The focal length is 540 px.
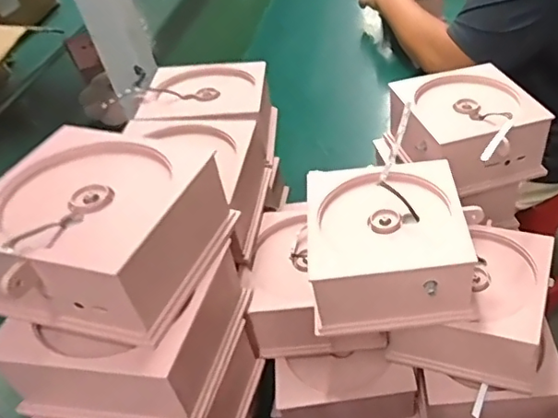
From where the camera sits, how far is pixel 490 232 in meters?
0.398

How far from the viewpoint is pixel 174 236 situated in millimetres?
311

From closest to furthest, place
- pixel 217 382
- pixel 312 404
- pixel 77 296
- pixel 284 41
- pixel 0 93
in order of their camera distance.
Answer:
pixel 77 296 → pixel 217 382 → pixel 312 404 → pixel 0 93 → pixel 284 41

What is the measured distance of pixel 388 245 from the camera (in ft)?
1.121

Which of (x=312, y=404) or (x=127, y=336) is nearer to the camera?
(x=127, y=336)

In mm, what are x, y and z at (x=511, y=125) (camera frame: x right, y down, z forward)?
(178, -65, 393)

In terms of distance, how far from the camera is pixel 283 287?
39.7 cm

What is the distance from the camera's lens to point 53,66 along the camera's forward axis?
1128 mm

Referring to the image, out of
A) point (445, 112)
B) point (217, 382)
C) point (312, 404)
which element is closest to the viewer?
point (217, 382)

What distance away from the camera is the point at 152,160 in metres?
0.346

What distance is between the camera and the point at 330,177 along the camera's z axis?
388 mm

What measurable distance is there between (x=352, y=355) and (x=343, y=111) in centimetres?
128.7

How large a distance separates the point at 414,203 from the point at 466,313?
8.3 centimetres

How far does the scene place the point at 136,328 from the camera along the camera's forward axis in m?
0.302

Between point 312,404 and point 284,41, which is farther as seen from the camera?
point 284,41

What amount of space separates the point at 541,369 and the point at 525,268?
74 millimetres

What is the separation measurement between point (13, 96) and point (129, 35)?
55.4 centimetres

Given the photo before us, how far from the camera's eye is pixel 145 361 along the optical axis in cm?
29.5

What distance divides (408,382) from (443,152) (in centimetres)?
17.8

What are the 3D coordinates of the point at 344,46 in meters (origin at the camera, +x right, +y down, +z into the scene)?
(0.195, -0.459, 1.564)

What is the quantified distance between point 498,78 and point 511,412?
0.925 feet

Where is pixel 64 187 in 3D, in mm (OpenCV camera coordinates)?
(-115, -11, 333)

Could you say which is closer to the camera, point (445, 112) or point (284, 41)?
point (445, 112)
